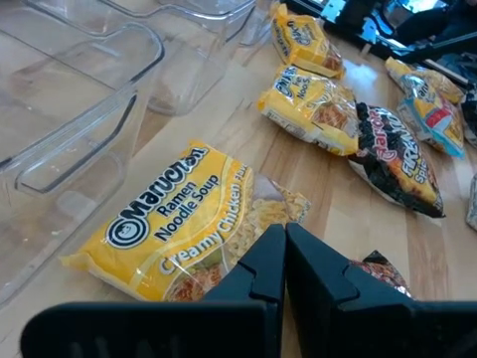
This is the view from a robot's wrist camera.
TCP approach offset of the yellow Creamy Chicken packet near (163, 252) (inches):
2.4
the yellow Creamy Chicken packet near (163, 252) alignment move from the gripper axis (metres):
left by 0.061 / down by 0.044
